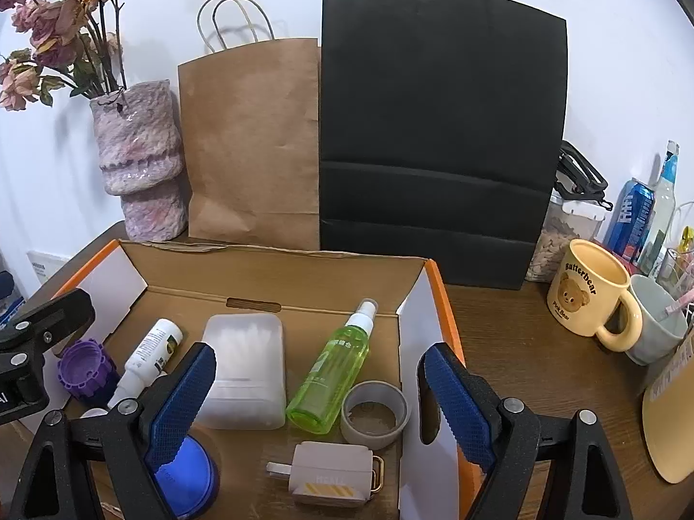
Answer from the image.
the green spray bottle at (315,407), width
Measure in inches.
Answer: ~1.2 in
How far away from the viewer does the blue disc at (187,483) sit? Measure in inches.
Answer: ~5.1 in
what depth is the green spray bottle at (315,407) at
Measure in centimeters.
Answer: ~17.0 cm
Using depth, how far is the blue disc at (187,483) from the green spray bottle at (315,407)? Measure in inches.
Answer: ~3.9 in
